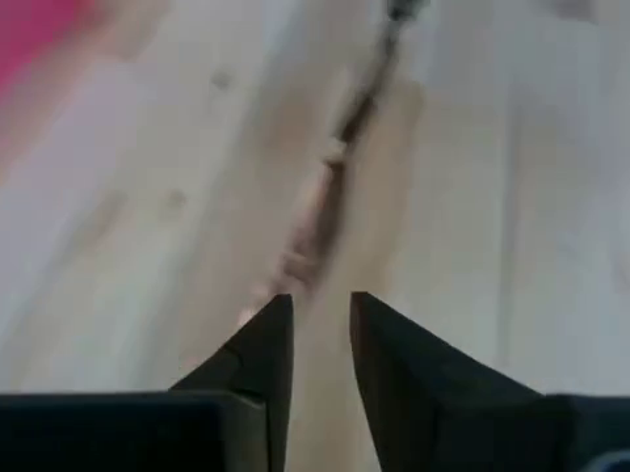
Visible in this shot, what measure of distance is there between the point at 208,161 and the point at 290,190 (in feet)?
0.135

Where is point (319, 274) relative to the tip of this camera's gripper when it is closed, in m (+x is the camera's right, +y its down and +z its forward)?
(-0.001, -0.005, 0.060)

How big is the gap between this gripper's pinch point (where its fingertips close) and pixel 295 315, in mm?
53

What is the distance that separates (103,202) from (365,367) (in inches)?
5.62

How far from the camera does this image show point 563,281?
176 mm

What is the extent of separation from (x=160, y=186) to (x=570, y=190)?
18.4 centimetres

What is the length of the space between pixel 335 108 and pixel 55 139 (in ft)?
0.446

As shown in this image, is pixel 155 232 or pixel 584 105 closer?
pixel 155 232

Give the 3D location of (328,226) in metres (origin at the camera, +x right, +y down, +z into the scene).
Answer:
(0.005, -0.004, 0.181)

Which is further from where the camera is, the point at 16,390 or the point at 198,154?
the point at 198,154

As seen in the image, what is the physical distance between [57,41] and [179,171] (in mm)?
121

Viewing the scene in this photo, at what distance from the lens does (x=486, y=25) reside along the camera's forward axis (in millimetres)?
253

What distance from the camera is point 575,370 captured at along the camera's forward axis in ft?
0.521

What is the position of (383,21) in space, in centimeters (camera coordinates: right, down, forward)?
(3.9, -12.5, 25.0)

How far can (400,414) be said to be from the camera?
0.072 metres

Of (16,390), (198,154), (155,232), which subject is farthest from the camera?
(198,154)

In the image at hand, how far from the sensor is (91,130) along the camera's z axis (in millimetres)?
198

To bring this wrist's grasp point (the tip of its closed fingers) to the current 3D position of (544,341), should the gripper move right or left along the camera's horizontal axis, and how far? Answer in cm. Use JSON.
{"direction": "right", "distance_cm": 8.3}

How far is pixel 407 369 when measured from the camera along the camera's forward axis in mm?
69

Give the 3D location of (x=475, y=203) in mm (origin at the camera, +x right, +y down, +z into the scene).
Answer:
(70, -14, 192)

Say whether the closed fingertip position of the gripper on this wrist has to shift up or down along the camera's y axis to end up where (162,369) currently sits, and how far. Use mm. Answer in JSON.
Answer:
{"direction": "down", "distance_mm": 27}

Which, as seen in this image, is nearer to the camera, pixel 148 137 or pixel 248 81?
pixel 148 137

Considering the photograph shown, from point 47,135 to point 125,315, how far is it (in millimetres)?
104

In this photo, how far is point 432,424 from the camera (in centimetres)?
6.1

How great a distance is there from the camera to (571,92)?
23.0 centimetres

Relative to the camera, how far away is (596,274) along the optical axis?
0.179 metres

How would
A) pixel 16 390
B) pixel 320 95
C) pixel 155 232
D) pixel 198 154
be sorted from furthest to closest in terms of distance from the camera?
1. pixel 320 95
2. pixel 198 154
3. pixel 155 232
4. pixel 16 390
